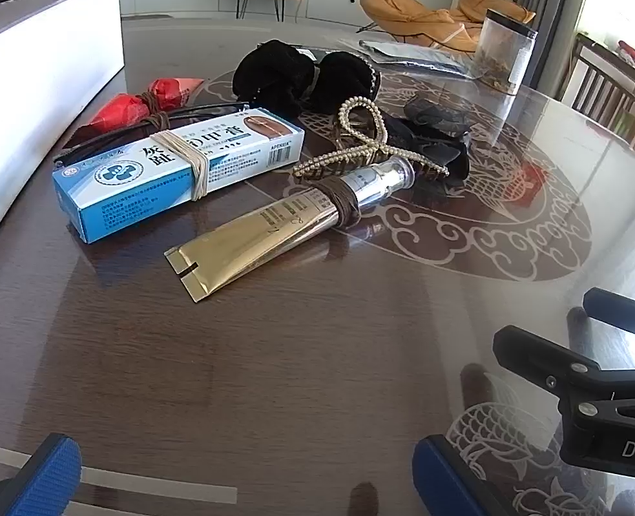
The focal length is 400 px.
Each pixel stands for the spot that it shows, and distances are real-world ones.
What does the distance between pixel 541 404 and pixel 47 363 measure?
0.738 ft

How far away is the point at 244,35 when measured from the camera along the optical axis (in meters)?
0.475

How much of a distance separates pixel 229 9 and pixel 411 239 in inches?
111.58

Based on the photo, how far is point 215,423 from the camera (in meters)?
0.129

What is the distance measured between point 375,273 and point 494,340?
67mm

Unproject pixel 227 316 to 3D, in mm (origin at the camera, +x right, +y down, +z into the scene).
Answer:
(-38, 24, 163)

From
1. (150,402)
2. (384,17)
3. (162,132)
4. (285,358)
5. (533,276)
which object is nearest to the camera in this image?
(150,402)

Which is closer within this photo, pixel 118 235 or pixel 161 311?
pixel 161 311

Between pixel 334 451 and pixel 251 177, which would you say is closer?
pixel 334 451

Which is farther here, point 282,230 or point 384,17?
point 384,17

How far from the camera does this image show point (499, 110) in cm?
45.9

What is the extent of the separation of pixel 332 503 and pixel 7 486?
0.103m

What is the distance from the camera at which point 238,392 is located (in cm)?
14.0

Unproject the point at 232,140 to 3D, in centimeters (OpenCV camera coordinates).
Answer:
(-4.5, -6.7, 21.4)

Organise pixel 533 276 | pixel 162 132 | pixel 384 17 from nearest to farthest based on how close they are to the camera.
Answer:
pixel 162 132 → pixel 533 276 → pixel 384 17

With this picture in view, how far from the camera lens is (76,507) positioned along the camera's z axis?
0.095m

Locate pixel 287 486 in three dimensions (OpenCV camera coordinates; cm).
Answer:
(-0.8, 7.7, 11.9)

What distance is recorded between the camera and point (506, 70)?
521mm

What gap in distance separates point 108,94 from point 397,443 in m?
0.349

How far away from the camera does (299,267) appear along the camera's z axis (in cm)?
19.0

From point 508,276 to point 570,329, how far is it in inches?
2.02

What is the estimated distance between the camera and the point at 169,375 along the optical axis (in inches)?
5.45

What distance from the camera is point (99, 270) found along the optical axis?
0.167 m
